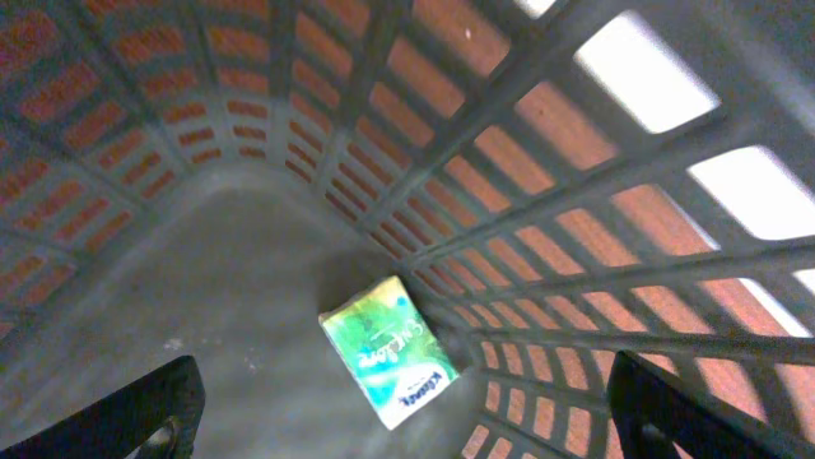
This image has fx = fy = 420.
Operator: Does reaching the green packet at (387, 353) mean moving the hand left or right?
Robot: left
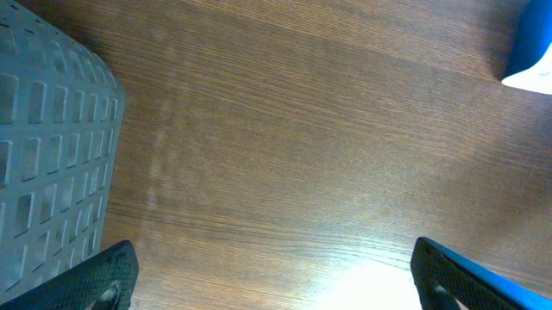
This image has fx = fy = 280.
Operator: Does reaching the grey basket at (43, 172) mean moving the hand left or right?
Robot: left
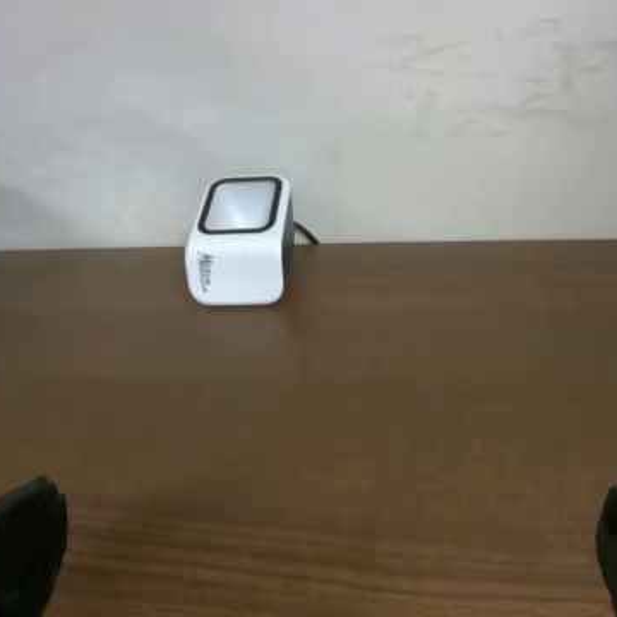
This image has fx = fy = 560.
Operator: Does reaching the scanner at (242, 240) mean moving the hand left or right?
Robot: left
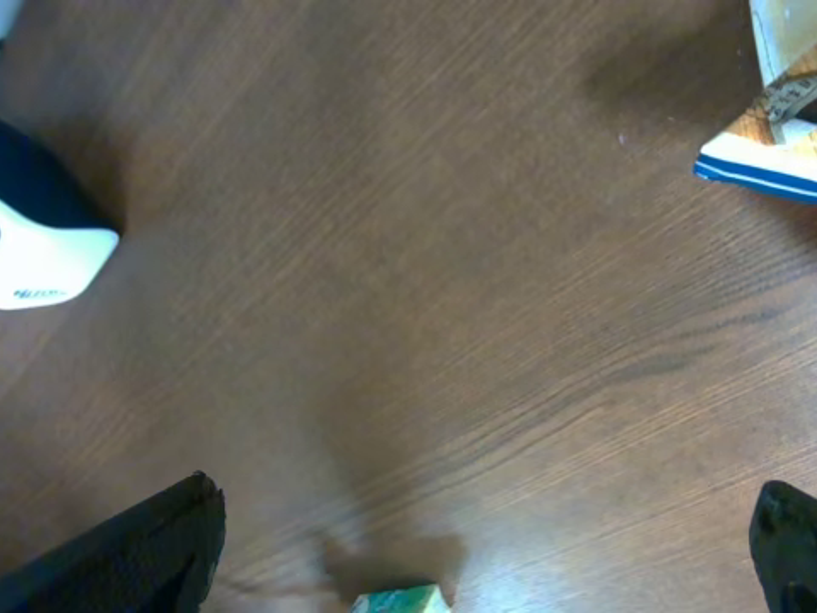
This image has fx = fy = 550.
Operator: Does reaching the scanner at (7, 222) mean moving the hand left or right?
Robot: left
